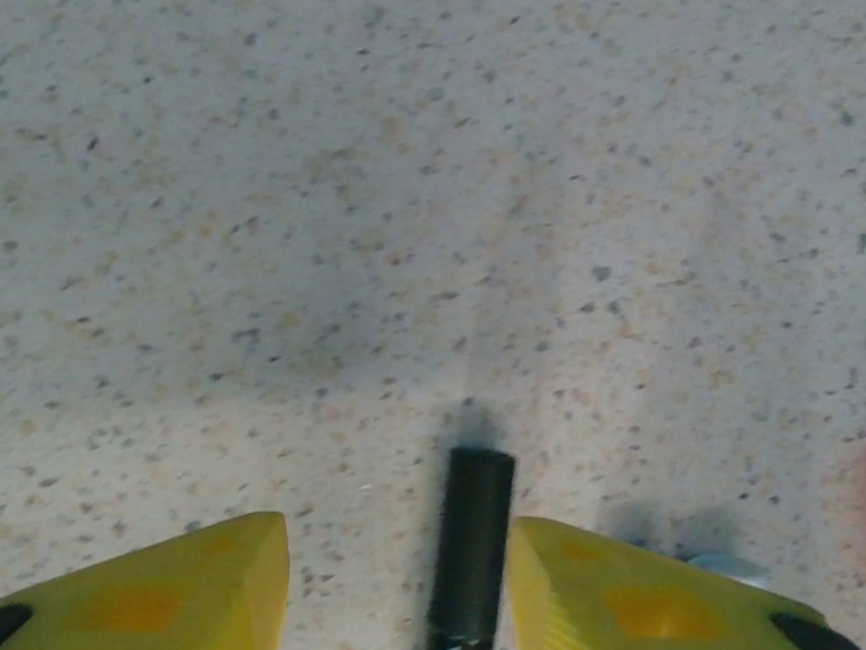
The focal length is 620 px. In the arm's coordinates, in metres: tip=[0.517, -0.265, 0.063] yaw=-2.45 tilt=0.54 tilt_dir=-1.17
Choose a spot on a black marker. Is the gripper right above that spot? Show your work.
Black marker: pixel (477, 493)
Spot straight below the gripper: (363, 483)
Error right in the image: about 0.023 m
Error up in the image: about 0.001 m
Image right, in the arm's axes = (cos(yaw), sin(yaw)) = (cos(-2.45), sin(-2.45)) = (-0.770, -0.638)
Image up, in the arm's axes = (-sin(yaw), cos(yaw)) = (0.638, -0.770)
Move = error right * image right + error up * image up = 0.023 * (-0.770, -0.638) + 0.001 * (0.638, -0.770) = (-0.017, -0.015) m
New position = tip + move = (0.517, -0.265) + (-0.017, -0.015) = (0.500, -0.280) m
Distance to move = sqrt((-0.017)^2 + (-0.015)^2) = 0.023 m
Lined up (within 0.02 m)? 0.023 >= 0.02, so no
